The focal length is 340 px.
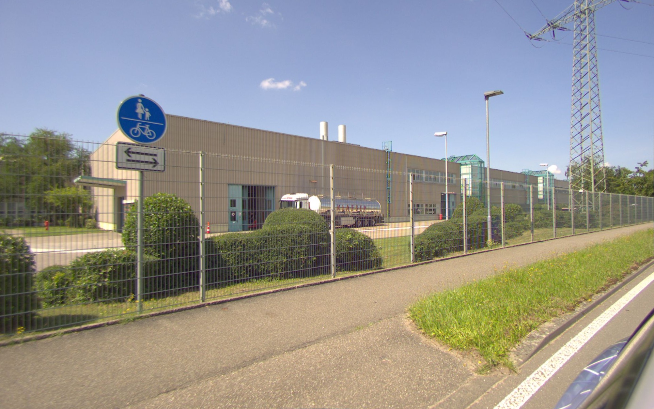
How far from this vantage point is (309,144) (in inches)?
1576

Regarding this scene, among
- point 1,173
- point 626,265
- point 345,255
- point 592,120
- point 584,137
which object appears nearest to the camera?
point 1,173

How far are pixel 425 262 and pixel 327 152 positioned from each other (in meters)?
31.1

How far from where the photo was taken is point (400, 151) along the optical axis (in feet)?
170

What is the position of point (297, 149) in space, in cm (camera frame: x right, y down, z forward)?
(-288, -562, 3883)

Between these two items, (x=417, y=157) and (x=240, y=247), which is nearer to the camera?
(x=240, y=247)

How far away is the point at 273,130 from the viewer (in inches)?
1446

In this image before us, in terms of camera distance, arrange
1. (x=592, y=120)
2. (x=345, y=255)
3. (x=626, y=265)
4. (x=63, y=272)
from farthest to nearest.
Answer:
(x=592, y=120), (x=345, y=255), (x=626, y=265), (x=63, y=272)

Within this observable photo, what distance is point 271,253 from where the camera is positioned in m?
8.33

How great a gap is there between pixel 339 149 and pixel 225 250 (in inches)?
1428

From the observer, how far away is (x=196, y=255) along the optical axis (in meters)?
7.84

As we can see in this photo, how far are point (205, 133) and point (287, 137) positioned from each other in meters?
9.46

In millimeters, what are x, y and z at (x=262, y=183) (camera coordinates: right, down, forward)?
(-6340, -1698, 35766)

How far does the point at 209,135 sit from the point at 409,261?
83.6ft

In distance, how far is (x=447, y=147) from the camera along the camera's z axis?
2518 cm

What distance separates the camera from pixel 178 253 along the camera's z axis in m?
7.66

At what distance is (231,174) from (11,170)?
30.5 meters

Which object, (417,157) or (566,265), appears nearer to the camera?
(566,265)

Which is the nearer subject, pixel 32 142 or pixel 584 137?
pixel 32 142

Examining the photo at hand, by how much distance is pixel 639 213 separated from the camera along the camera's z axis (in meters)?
25.0

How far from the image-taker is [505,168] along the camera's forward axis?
77.9 meters

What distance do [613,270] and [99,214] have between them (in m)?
8.80

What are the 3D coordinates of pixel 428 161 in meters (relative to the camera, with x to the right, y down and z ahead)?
(17.86, -6.35, 56.89)
